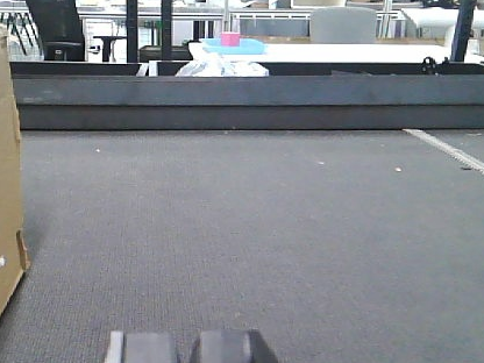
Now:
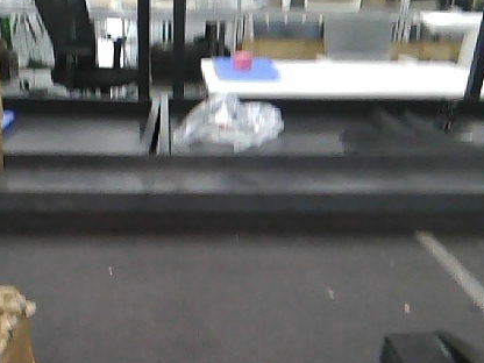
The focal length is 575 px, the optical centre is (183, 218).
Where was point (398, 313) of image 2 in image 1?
[389, 172]
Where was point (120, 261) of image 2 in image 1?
[108, 145]
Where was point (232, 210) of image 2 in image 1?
[221, 102]
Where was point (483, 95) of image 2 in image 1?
[467, 60]
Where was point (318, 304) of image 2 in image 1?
[308, 168]
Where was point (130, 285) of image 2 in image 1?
[119, 158]
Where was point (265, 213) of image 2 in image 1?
[255, 107]
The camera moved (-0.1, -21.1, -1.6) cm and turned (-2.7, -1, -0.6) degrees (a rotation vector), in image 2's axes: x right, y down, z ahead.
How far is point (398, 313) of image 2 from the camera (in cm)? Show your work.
In image 1: (389, 172)
Lens distortion: small
Corrected for the turn = (389, 172) rotated by (2.7, 1, 0.6) degrees = (402, 146)
Disparity in y = 146 - 313 = -167 px
Pixels from centre = 146 - 218 = -72 px
Depth = (focal length * move down - pixels from centre * move ahead) / disparity = (575 * (-21.1) - (-72) * (-1.6)) / (-167) = (-12132.5 - 115.2) / (-167) = -12247.7 / (-167) = 73.3 cm
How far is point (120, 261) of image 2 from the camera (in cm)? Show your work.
In image 1: (108, 145)
Lens distortion: small
Corrected for the turn = (108, 145) rotated by (2.7, 1, 0.6) degrees = (119, 117)
Disparity in y = 117 - 261 = -144 px
Pixels from centre = 117 - 218 = -101 px
Depth = (focal length * move down - pixels from centre * move ahead) / disparity = (575 * (-21.1) - (-101) * (-1.6)) / (-144) = (-12132.5 - 161.6) / (-144) = -12294.1 / (-144) = 85.4 cm
